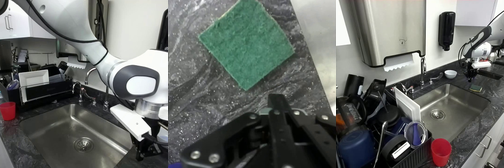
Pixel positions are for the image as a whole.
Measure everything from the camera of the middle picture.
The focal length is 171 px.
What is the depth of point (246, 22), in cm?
17.4
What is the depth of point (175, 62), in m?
0.202
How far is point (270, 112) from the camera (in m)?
0.130
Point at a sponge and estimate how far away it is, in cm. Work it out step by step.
Position in the image: (247, 44)
Edges: (223, 14), (272, 70)
Span in pixels = √((272 − 223)² + (70 − 14)²) = 74 px
True span ≈ 8.0 cm
Depth = focal length × true span / span in pixels = 171 × 8.0 / 74 = 18.5 cm
